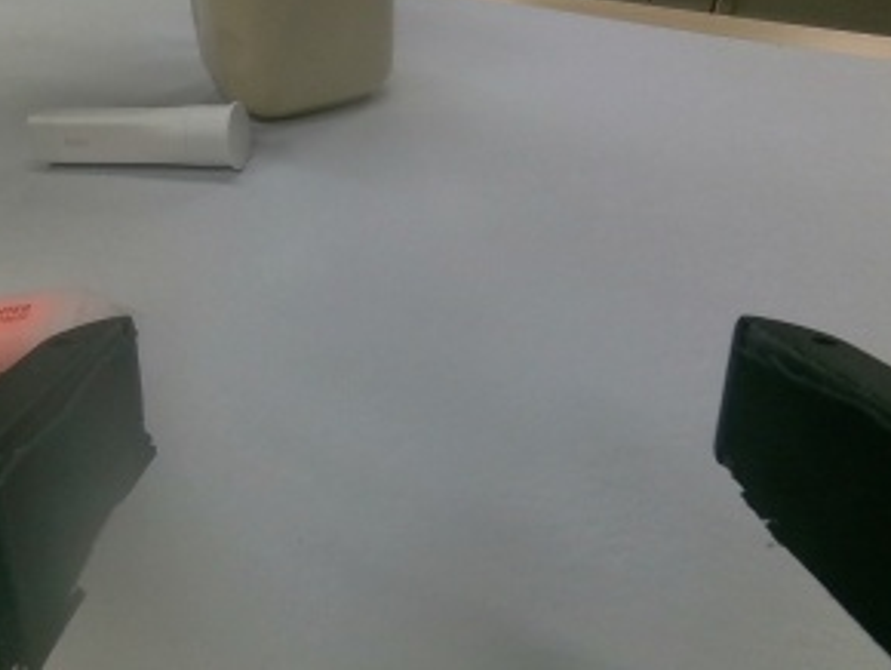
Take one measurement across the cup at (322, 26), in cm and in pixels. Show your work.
Real size ≈ 9.0 cm
Edges: (198, 26), (391, 26)
Size in the image = 391 − 198 = 193 px
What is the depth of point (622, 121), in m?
0.299
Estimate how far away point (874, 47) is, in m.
0.394
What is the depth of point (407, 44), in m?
0.374
